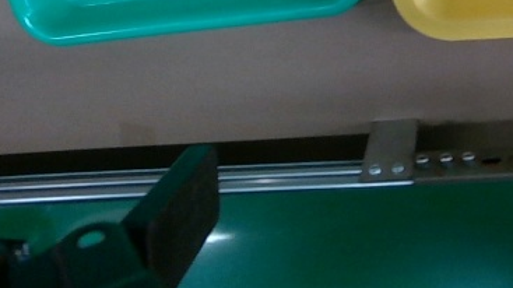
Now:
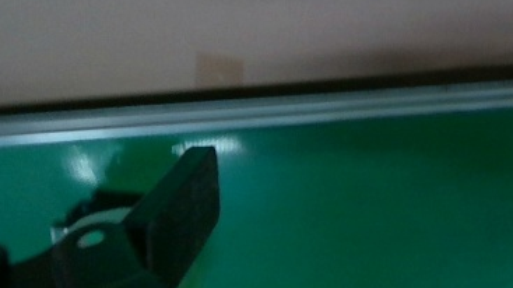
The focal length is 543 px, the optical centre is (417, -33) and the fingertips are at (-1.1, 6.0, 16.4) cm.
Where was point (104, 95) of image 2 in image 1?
[54, 150]
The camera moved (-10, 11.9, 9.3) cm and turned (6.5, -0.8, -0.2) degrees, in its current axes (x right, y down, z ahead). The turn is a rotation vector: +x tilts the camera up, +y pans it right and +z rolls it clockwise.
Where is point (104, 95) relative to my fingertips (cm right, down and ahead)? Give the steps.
In image 1: (54, 150)
Lens distortion: small
Without the rotation = (54, 150) rotated by (-6.5, 0.8, 0.2) degrees = (48, 218)
Shift in y = 218 - 95 = 123 px
Pixels from centre = 218 - (-33) = 251 px
Depth = (focal length * move down - pixels from centre * move ahead) / shift = (543 * 11.9 - 251 * 9.3) / 123 = (6461.7 - 2334.3) / 123 = 4127.4 / 123 = 33.6 cm
Right of the camera: about -19.6 cm
Down from the camera: about 8.0 cm
Offset = (right, down, depth) - fingertips = (-19.6, 8.0, 33.6) - (-1.1, 6.0, 16.4) = (-18.5, 2.0, 17.2) cm
Is that point where the fingertips would close? no
